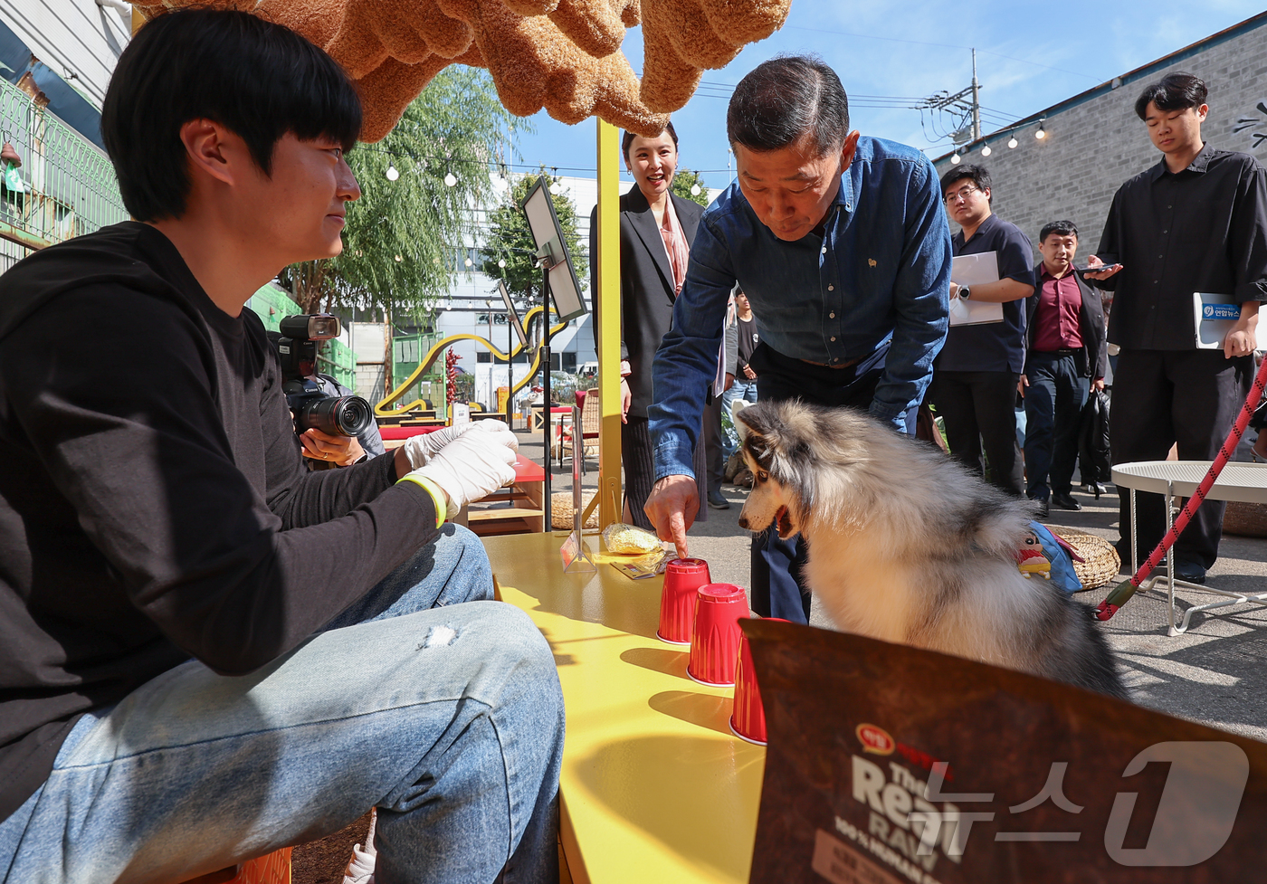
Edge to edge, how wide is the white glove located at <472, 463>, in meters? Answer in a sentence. The width across the white glove located at <472, 463> works out to 0.10 meters.
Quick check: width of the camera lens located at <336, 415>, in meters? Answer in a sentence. The camera lens located at <336, 415> has a width of 0.08 meters.
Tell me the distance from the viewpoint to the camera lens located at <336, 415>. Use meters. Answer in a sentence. The range from the camera to the camera lens located at <336, 415> is 1.72 meters.
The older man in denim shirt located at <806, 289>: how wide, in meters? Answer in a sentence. In reality, the older man in denim shirt located at <806, 289> is 0.55 meters wide.
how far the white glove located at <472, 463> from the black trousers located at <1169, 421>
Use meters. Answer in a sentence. Measured point to point, the white glove located at <472, 463> and the black trousers located at <1169, 421> are 2.95 meters apart.
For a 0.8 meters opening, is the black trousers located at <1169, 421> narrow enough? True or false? True
